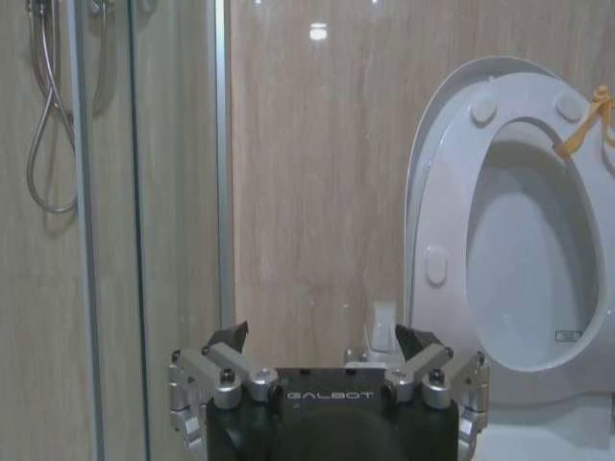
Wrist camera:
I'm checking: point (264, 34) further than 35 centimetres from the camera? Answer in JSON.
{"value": true}

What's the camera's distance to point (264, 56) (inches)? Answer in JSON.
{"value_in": 31.6}

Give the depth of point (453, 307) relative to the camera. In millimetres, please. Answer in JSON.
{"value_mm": 463}

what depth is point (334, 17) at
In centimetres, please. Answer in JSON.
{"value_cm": 78.8}

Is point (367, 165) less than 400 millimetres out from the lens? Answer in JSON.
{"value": false}

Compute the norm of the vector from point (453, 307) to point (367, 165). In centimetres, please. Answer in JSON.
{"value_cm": 41.8}

